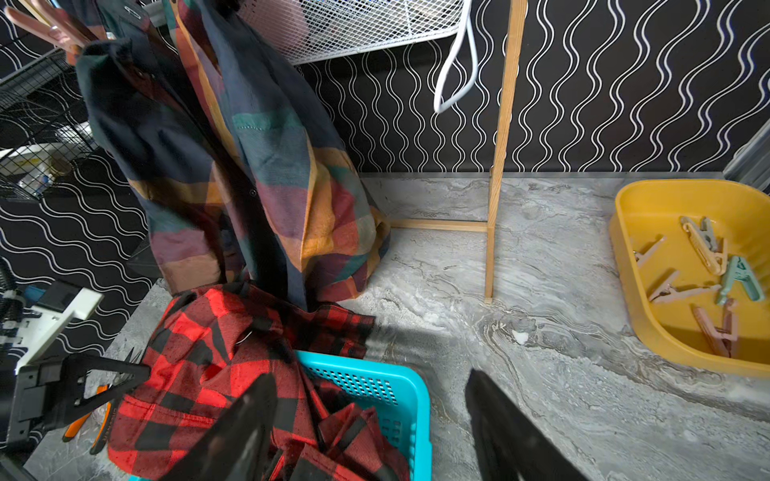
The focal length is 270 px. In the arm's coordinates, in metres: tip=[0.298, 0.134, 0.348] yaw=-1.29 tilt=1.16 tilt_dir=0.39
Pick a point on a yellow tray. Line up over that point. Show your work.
Yellow tray: at (650, 333)
Going straight down, the gripper lands at: (439, 450)
Offset right in the image ≈ 0.267 m
Offset up in the image ≈ 0.102 m
Image right, in the arm's axes = (cos(yaw), sin(yaw)) = (cos(-1.29), sin(-1.29)) = (0.277, -0.961)
Image up, in the arm's axes = (-sin(yaw), cos(yaw)) = (0.961, 0.277)
Move = offset right * image right + offset up * image up = 0.267 * (0.277, -0.961) + 0.102 * (0.961, 0.277) = (0.172, -0.228) m
New position = tip + move = (0.298, 0.134) + (0.172, -0.228) = (0.470, -0.094) m
Distance to move = sqrt(0.172^2 + (-0.228)^2) = 0.286 m
Lined up already (within 0.02 m)? 0.286 >= 0.02, so no
